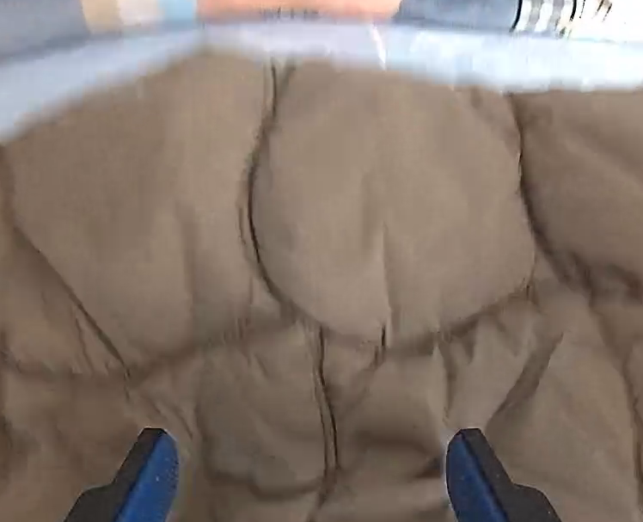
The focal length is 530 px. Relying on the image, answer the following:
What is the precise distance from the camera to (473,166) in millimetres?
168

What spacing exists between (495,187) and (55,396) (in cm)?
15.5

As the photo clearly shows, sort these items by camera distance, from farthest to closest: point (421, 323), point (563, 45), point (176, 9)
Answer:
point (563, 45) → point (176, 9) → point (421, 323)

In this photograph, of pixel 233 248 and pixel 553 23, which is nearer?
pixel 233 248

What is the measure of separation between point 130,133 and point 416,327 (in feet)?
0.360

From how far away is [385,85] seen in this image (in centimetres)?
17.7

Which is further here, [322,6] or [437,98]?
[322,6]

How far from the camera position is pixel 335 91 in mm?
174

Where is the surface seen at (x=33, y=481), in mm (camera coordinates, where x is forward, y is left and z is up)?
(129, 85, -63)

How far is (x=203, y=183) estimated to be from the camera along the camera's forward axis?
0.160 metres

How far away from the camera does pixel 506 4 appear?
0.441m

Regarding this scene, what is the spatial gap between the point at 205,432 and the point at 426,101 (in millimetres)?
128

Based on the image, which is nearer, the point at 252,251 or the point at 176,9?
the point at 252,251

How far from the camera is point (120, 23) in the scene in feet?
1.324

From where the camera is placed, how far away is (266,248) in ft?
0.503

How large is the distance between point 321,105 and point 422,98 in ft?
0.117

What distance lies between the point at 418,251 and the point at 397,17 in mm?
384

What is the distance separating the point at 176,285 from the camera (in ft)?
0.491

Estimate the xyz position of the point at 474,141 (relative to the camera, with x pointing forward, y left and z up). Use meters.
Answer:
(0.172, -0.052, 0.041)

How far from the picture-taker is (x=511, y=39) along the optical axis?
1.633 ft

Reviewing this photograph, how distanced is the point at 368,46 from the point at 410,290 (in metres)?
0.355

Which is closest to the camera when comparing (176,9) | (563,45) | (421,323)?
(421,323)

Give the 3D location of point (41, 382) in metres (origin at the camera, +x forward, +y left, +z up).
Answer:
(0.146, 0.088, -0.037)
